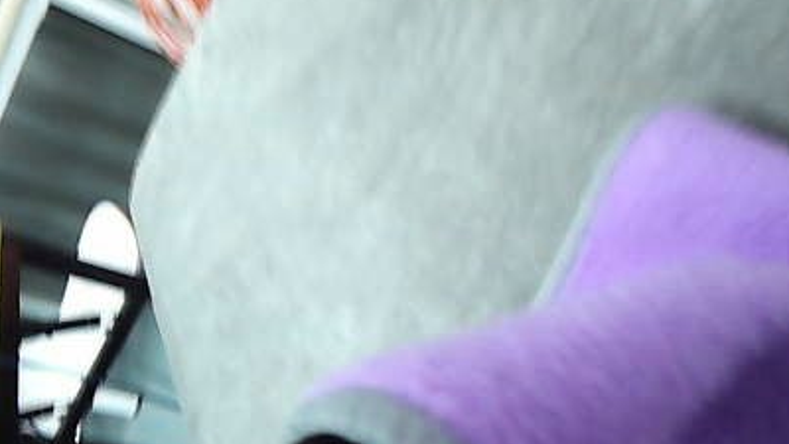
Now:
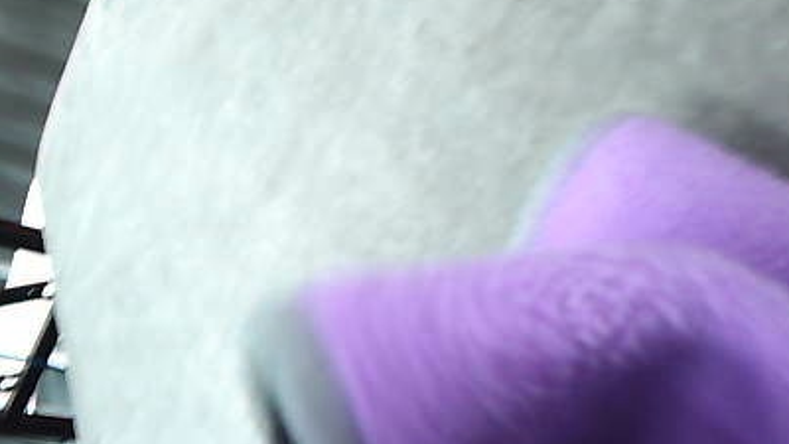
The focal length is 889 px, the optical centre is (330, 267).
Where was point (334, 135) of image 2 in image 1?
[429, 145]
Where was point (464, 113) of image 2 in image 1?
[541, 121]
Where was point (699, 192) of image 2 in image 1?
[718, 150]
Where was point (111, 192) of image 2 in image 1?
[212, 207]
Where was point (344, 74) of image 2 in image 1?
[438, 98]
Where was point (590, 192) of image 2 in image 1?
[644, 154]
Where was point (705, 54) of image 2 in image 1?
[724, 70]
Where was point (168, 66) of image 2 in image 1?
[271, 100]
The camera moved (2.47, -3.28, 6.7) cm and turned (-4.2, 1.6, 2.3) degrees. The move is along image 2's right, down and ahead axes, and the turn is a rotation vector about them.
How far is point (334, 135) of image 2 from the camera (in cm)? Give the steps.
Match in image 1: (429, 145)
Lens distortion: small
With the camera's turn undone = (429, 145) rotated by (4.2, -1.6, -2.3) degrees = (399, 75)
Parallax in x = 399 - 334 = 65 px
Pixels from centre = 399 - 330 = 69 px
Depth = (focal length · move right - pixels from centre · move ahead) / parallax = (889 · 2.47 - 69 · 6.7) / 65 = (2195.83 - 462.3) / 65 = 1733.53 / 65 = 26.7 cm
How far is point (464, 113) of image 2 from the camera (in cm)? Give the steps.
Match in image 1: (541, 121)
Lens distortion: small
With the camera's turn undone = (541, 121) rotated by (4.2, -1.6, -2.3) degrees = (511, 46)
Parallax in y = 46 - 113 = -67 px
Pixels from centre = 46 - 267 = -221 px
Depth = (focal length · move down - pixels from centre · move ahead) / parallax = (889 · (-3.28) - (-221) · 6.7) / (-67) = (-2915.92 - (-1480.7)) / (-67) = -1435.22 / (-67) = 21.4 cm
